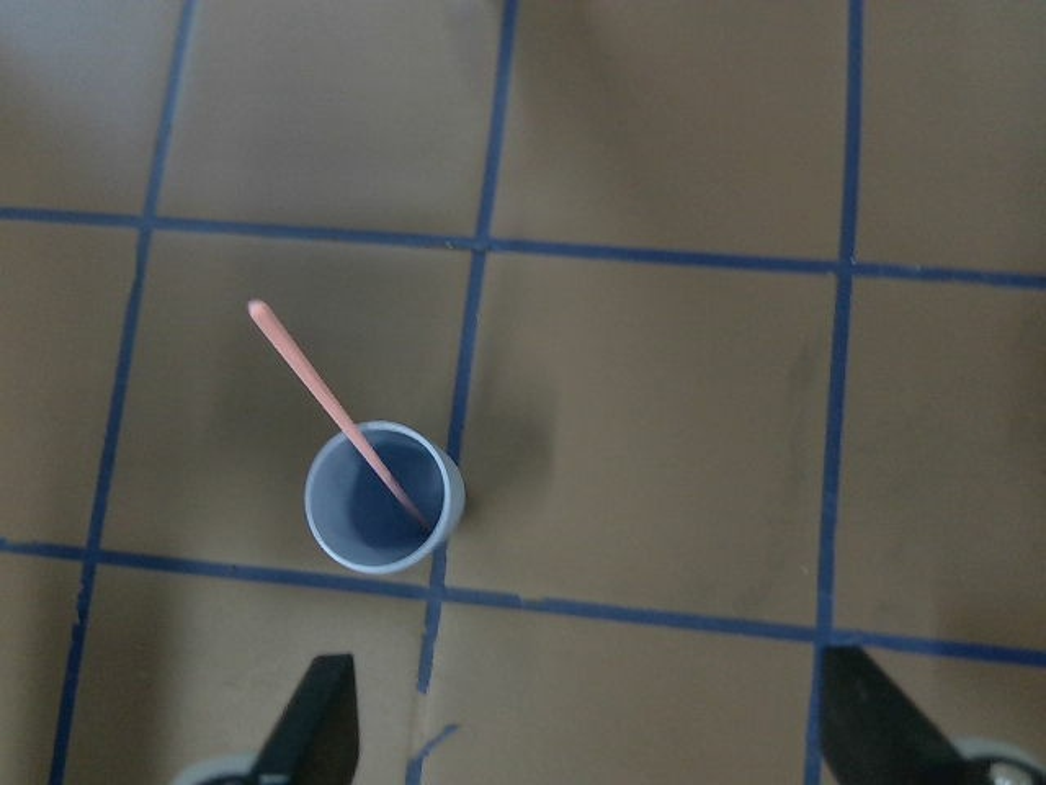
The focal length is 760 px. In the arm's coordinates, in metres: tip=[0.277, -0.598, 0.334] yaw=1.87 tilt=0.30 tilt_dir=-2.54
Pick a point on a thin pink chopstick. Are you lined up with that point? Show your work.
Thin pink chopstick: at (332, 404)
Going straight down, the gripper lands at: (598, 583)
Error right in the picture ≈ -0.120 m
Error up in the picture ≈ 0.093 m
Picture right, in the arm's axes = (cos(yaw), sin(yaw)) = (cos(1.87), sin(1.87)) = (-0.295, 0.956)
Picture up, in the arm's axes = (-sin(yaw), cos(yaw)) = (-0.956, -0.295)
Move = error right * picture right + error up * picture up = -0.120 * (-0.295, 0.956) + 0.093 * (-0.956, -0.295) = (-0.054, -0.142) m
New position = tip + move = (0.277, -0.598) + (-0.054, -0.142) = (0.223, -0.740) m
Distance to move = sqrt((-0.054)^2 + (-0.142)^2) = 0.152 m
Lined up (within 0.02 m)? 0.152 >= 0.02, so no
